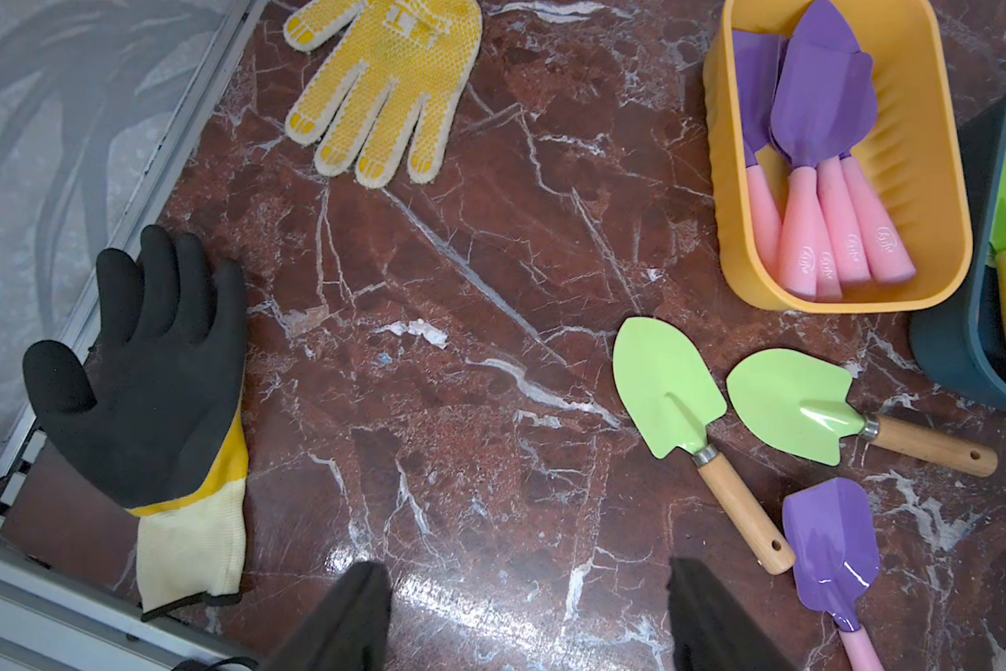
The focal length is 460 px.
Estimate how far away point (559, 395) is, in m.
0.356
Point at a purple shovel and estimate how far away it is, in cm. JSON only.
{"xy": [825, 515], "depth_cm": 34.2}
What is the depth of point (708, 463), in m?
0.340
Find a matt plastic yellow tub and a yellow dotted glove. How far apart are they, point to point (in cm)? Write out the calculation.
Matt plastic yellow tub: pixel (908, 155), depth: about 36.1 cm
Yellow dotted glove: pixel (388, 83), depth: about 37.2 cm
Offset in the image plane: about 41.2 cm
Depth offset = 37.2 - 36.1 = 1.1 cm
Distance = sqrt(offset in the image plane^2 + depth offset^2) = sqrt(41.2^2 + 1.1^2) = 41.2 cm
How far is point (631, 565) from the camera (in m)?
0.345
